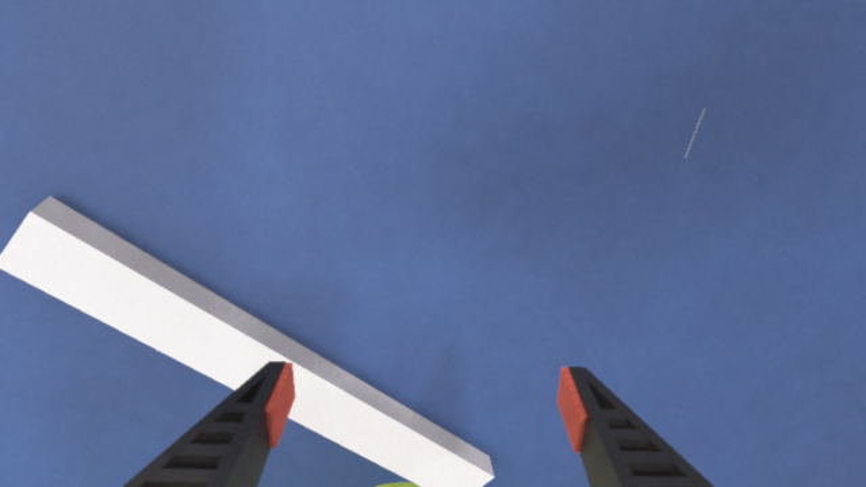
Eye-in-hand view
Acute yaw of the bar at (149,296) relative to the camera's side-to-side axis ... 44 degrees
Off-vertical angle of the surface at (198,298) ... 1 degree
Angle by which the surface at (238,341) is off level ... 1 degree
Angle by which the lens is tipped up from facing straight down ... 30 degrees
